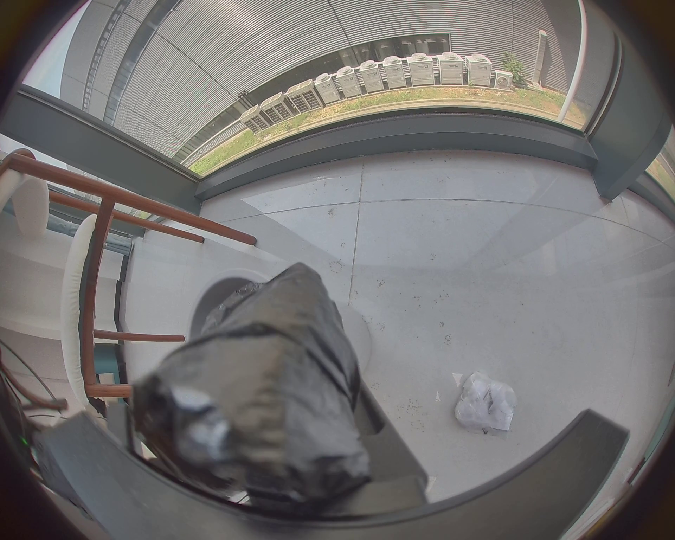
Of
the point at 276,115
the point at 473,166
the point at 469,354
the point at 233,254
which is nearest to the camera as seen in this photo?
the point at 469,354

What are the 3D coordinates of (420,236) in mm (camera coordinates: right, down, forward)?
(164, -67, 334)

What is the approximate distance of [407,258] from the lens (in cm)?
33.7

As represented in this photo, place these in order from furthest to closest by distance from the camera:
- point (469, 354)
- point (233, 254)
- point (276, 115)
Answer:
point (233, 254) → point (276, 115) → point (469, 354)

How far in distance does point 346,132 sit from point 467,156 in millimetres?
293

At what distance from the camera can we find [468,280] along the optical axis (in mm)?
286

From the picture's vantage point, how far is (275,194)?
20.14 inches

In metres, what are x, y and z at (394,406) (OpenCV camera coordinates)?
(0.113, 0.260, 0.292)

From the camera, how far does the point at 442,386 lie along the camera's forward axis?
10.55 inches

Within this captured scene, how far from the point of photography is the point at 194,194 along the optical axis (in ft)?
2.198

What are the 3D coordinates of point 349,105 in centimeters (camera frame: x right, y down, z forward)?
(3.2, -40.9, 35.5)

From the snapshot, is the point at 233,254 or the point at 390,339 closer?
the point at 390,339

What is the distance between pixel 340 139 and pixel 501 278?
1.523 ft

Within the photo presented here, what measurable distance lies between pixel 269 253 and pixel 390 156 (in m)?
0.396

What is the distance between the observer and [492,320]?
0.842 ft

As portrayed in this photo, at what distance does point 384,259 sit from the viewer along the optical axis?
354 millimetres

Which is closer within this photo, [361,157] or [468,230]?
[468,230]

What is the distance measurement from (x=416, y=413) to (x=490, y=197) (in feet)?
1.478

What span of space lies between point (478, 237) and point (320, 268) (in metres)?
0.331

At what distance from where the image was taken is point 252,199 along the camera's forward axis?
0.552 m

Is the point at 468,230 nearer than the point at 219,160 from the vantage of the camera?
Yes

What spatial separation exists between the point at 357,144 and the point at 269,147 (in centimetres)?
30.1

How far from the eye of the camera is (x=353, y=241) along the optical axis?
0.387 meters
